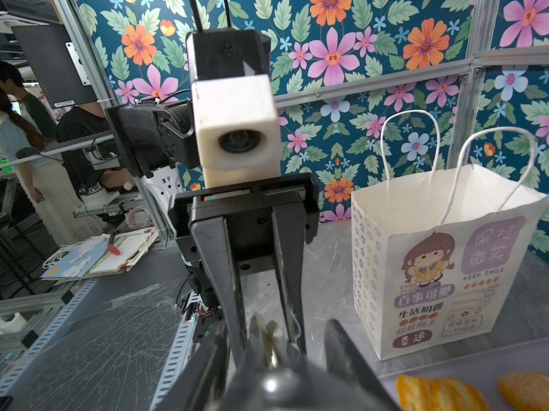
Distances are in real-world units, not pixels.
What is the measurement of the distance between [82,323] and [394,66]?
105.9cm

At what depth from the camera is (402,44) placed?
24.32 inches

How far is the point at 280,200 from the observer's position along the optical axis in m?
0.152

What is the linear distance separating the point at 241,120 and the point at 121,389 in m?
0.587

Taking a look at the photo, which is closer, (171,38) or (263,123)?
(263,123)

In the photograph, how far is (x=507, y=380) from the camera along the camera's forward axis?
340 mm

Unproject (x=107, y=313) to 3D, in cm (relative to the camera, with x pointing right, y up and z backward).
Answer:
(-44.2, -26.7, -62.4)

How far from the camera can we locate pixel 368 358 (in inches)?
16.84

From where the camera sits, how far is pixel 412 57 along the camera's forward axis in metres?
0.631

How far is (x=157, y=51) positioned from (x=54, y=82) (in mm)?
369

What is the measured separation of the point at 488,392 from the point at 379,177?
568mm

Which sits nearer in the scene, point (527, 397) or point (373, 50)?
point (527, 397)

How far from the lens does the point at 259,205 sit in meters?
0.149

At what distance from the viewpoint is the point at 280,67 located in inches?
25.32

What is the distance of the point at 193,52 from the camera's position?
95 mm

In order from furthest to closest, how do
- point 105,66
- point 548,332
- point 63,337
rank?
point 105,66 > point 63,337 > point 548,332

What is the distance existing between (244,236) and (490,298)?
1.450 feet

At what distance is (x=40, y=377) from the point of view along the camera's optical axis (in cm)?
50.8

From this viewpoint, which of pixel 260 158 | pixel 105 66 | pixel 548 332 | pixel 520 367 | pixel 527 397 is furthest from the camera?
pixel 105 66

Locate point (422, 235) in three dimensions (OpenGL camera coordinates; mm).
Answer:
(183, -34, -290)

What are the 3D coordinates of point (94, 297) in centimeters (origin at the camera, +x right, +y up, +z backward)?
(-52.4, -24.9, -68.4)

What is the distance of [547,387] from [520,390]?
1.13 inches

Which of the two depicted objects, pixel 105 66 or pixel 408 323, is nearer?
pixel 408 323
